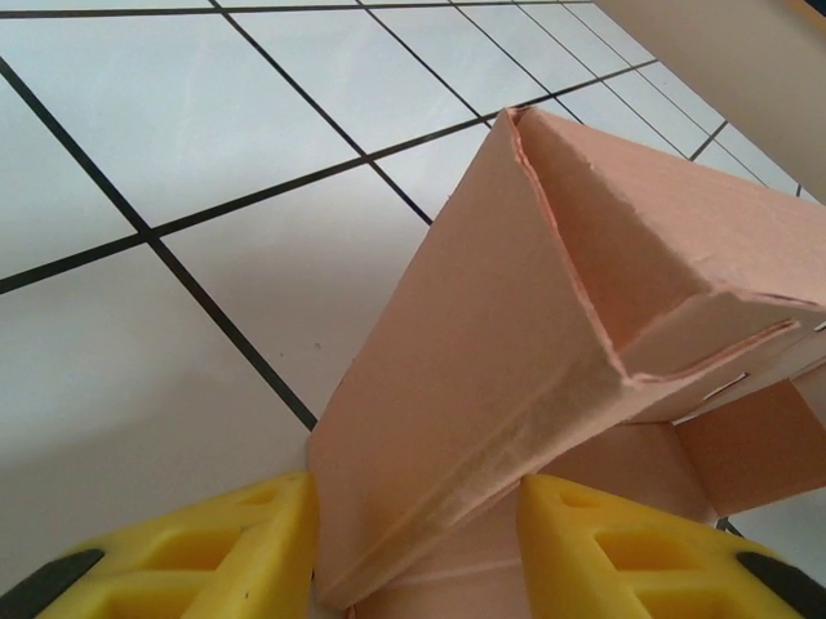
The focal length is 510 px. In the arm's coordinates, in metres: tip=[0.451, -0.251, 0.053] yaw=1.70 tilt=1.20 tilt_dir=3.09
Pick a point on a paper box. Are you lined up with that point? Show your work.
Paper box: at (516, 323)
Spot straight below the gripper: (418, 498)
Error right in the picture ≈ -0.008 m (measured in the arm's xy plane; from this camera angle, the point appears right of the landing spot)
Error up in the picture ≈ 0.005 m
Picture right, in the arm's axes = (cos(yaw), sin(yaw)) = (cos(1.70), sin(1.70)) = (-0.129, 0.992)
Picture up, in the arm's axes = (-sin(yaw), cos(yaw)) = (-0.992, -0.129)
Move = error right × picture right + error up × picture up = -0.008 × (-0.129, 0.992) + 0.005 × (-0.992, -0.129) = (-0.004, -0.009) m
Target = tip + move = (0.451, -0.251) + (-0.004, -0.009) = (0.447, -0.260) m
Distance to move = √((-0.004)² + (-0.009)²) = 0.010 m
Lined up (within 0.02 m)? 0.010 < 0.02, so yes
